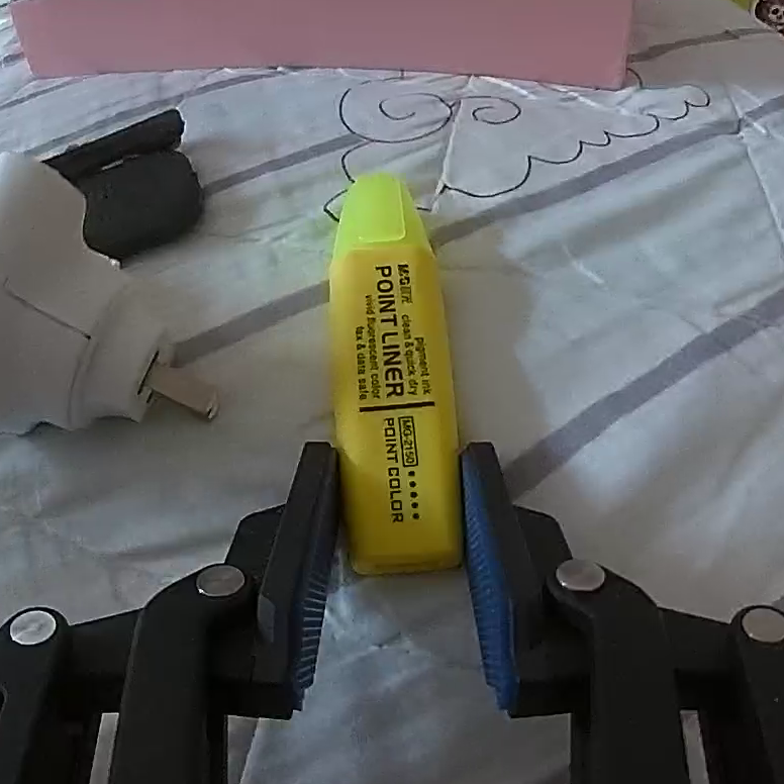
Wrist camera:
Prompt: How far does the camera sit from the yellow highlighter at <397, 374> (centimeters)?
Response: 12.1 cm

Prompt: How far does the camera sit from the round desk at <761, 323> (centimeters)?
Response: 14.1 cm

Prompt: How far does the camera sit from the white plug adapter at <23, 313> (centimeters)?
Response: 11.3 cm

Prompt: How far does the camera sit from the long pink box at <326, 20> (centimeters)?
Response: 22.7 cm

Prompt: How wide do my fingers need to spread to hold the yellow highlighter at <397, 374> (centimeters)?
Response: 2.4 cm

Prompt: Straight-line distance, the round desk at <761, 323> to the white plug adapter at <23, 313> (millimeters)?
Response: 174 mm

